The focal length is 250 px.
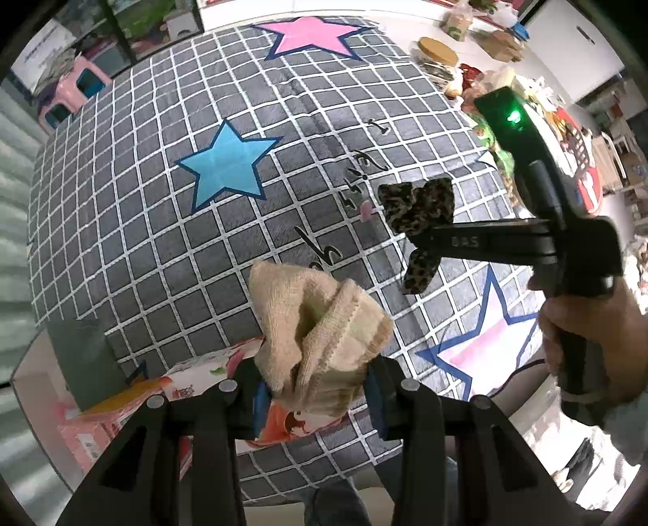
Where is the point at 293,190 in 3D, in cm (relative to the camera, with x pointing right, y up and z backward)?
(-2.8, 9.6, -26.8)

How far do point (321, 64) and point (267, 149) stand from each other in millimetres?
197

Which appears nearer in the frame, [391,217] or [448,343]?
[391,217]

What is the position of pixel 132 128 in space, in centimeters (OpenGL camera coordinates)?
(-28.6, 22.7, -25.1)

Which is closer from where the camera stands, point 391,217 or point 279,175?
point 391,217

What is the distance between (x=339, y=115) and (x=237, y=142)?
13.8 cm

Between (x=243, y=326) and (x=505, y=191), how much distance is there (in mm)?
423

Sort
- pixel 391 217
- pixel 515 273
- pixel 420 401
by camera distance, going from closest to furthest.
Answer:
pixel 420 401 → pixel 391 217 → pixel 515 273

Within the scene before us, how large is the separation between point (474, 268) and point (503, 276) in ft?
0.204

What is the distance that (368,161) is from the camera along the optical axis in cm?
27.9

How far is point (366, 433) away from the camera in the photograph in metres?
0.242

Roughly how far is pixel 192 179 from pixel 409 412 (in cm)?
30.7

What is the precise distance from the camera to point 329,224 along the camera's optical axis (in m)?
0.268

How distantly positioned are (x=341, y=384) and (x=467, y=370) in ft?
0.867

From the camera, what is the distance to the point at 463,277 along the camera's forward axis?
28.1 cm

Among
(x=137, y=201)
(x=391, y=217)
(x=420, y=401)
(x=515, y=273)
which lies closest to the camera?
(x=420, y=401)

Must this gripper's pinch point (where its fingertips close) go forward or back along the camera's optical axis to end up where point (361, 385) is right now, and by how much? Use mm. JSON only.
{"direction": "back", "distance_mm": 34}

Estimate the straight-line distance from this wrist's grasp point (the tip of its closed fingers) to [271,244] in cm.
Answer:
15.4

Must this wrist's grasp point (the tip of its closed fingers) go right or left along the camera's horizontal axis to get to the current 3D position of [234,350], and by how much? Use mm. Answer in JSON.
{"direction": "left", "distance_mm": 76}

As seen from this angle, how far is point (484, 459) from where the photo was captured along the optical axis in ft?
0.136

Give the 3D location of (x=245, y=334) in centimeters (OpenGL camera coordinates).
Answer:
(-7.7, -6.1, -24.9)

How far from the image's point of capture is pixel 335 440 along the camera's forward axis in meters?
0.237

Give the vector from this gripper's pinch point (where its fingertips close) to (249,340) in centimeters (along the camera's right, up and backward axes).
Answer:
(-6.9, -3.0, -10.7)

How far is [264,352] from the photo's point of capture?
8.5cm

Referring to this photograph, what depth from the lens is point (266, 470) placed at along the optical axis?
0.223 m

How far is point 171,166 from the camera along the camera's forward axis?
25.5 cm

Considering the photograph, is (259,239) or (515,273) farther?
(515,273)
